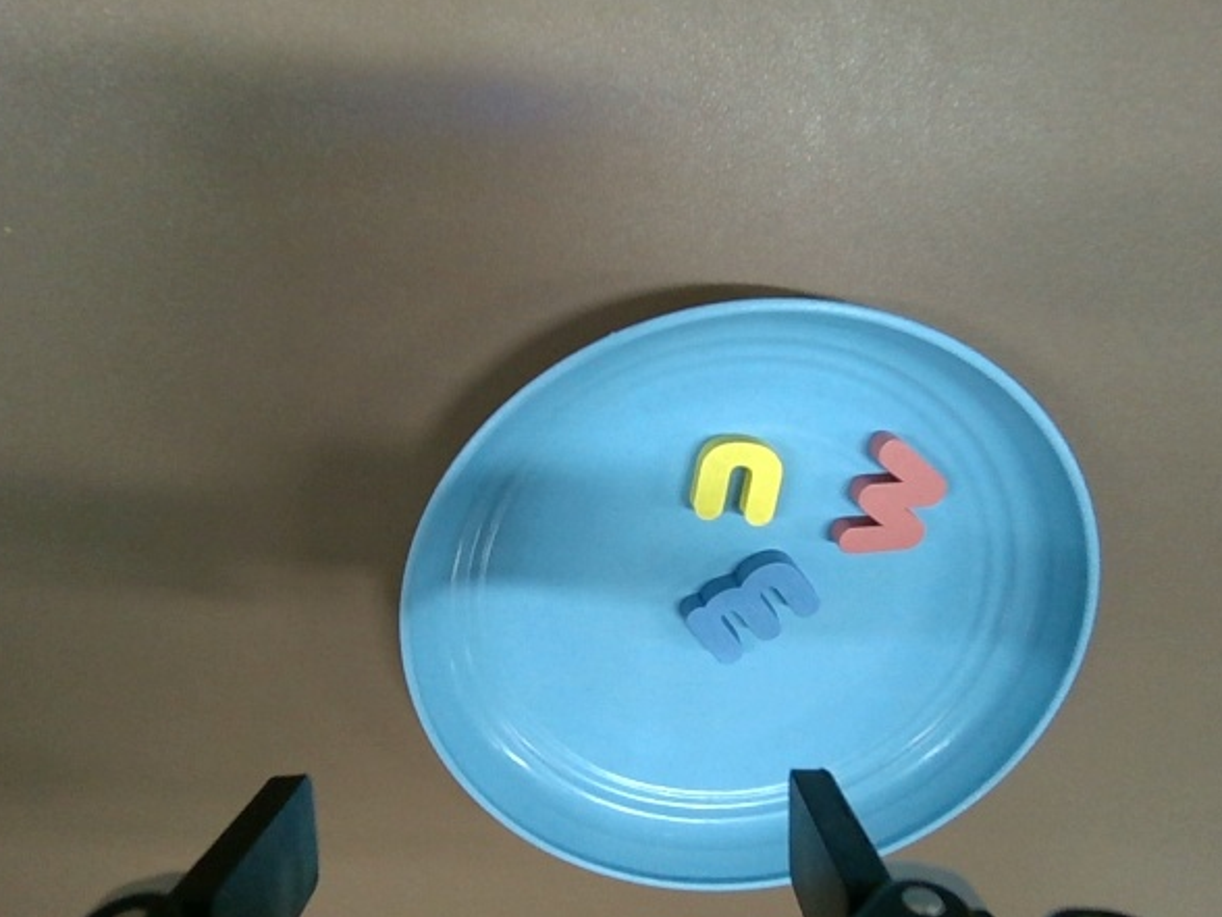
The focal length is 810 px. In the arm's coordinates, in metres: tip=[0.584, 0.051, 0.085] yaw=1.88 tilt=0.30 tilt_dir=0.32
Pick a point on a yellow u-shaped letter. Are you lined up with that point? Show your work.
Yellow u-shaped letter: at (730, 454)
Spot straight below the gripper: (566, 575)
Gap right in the picture: about 0.046 m
Gap up in the picture: about 0.040 m
Picture right, in the arm's axes = (cos(yaw), sin(yaw)) = (cos(1.88), sin(1.88)) = (-0.304, 0.953)
Picture up, in the arm's axes = (-sin(yaw), cos(yaw)) = (-0.953, -0.304)
Move = gap right * picture right + gap up * picture up = 0.046 * (-0.304, 0.953) + 0.040 * (-0.953, -0.304) = (-0.052, 0.032) m
Goal = tip + move = (0.584, 0.051) + (-0.052, 0.032) = (0.532, 0.083) m
Distance to move = sqrt((-0.052)^2 + 0.032^2) = 0.061 m
Lined up (within 0.02 m)? 0.061 >= 0.02, so no
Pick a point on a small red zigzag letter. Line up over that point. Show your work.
Small red zigzag letter: at (915, 485)
Spot straight below the gripper: (566, 575)
Gap right in the picture: about 0.100 m
Gap up in the picture: about 0.029 m
Picture right, in the arm's axes = (cos(yaw), sin(yaw)) = (cos(1.88), sin(1.88)) = (-0.304, 0.953)
Picture up, in the arm's axes = (-sin(yaw), cos(yaw)) = (-0.953, -0.304)
Move = gap right * picture right + gap up * picture up = 0.100 * (-0.304, 0.953) + 0.029 * (-0.953, -0.304) = (-0.058, 0.086) m
Goal = tip + move = (0.584, 0.051) + (-0.058, 0.086) = (0.526, 0.137) m
Distance to move = sqrt((-0.058)^2 + 0.086^2) = 0.104 m
Lined up to begin with (within 0.02 m)? 0.104 >= 0.02, so no
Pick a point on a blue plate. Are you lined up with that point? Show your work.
Blue plate: at (632, 751)
Spot straight below the gripper: (566, 575)
Gap right in the picture: about 0.020 m
Gap up in the picture: about -0.067 m
Picture right, in the arm's axes = (cos(yaw), sin(yaw)) = (cos(1.88), sin(1.88)) = (-0.304, 0.953)
Picture up, in the arm's axes = (-sin(yaw), cos(yaw)) = (-0.953, -0.304)
Move = gap right * picture right + gap up * picture up = 0.020 * (-0.304, 0.953) + (-0.067) * (-0.953, -0.304) = (0.058, 0.039) m
Goal = tip + move = (0.584, 0.051) + (0.058, 0.039) = (0.642, 0.090) m
Distance to move = sqrt(0.058^2 + 0.039^2) = 0.070 m
Lined up (within 0.02 m)? 0.070 >= 0.02, so no
